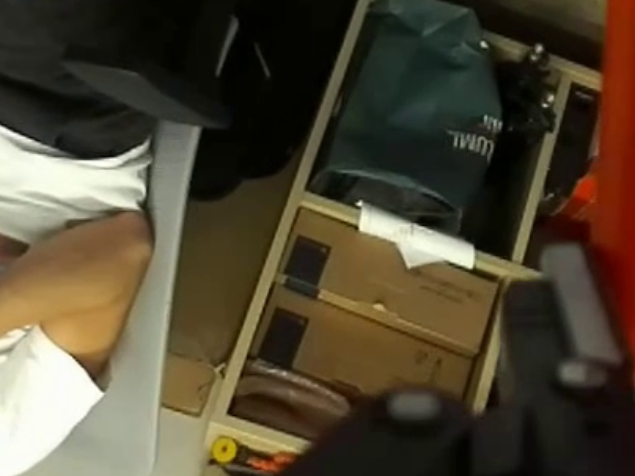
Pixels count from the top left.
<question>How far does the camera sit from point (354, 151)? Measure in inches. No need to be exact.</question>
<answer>65 in</answer>
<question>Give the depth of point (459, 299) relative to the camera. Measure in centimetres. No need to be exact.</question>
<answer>168 cm</answer>
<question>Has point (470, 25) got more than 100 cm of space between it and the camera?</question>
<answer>Yep</answer>
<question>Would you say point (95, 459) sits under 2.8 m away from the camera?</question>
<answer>Yep</answer>
